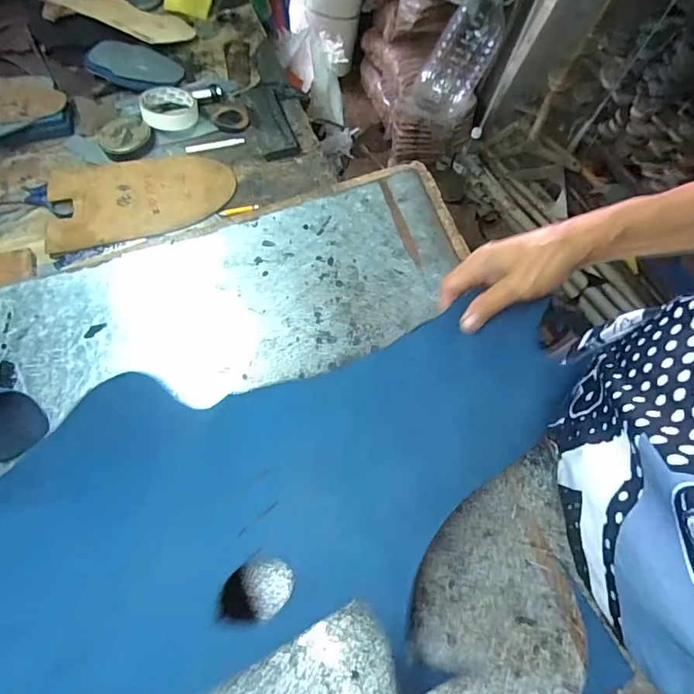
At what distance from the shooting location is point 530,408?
43.0 centimetres

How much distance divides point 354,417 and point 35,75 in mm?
816

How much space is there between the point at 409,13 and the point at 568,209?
92.3 cm

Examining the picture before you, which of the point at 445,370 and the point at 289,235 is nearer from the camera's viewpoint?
the point at 445,370

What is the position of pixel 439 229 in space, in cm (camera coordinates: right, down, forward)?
(11.5, -14.8, 57.3)

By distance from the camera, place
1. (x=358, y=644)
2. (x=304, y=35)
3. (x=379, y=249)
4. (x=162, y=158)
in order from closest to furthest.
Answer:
(x=358, y=644) → (x=379, y=249) → (x=162, y=158) → (x=304, y=35)

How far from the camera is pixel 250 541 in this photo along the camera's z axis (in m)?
0.37

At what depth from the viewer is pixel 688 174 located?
1412 mm

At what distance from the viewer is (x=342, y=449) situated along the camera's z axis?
1.348 feet

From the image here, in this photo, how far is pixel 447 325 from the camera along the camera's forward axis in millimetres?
436

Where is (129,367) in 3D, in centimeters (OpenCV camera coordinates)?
(-25.0, 2.3, 52.3)

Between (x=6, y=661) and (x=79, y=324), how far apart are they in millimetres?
353

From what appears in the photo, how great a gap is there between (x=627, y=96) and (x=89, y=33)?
1567mm

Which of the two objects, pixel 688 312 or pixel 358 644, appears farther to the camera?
pixel 358 644

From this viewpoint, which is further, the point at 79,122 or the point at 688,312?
the point at 79,122

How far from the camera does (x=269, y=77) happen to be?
30.79 inches

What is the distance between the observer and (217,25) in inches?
34.21

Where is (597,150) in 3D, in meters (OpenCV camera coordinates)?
(0.869, -0.686, 1.599)

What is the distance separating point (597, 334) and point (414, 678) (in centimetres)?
44.3

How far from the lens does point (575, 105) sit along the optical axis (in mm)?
1629

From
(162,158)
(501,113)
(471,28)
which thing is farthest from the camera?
(501,113)

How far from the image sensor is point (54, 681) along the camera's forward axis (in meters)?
0.30

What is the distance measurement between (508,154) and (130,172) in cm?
148.9
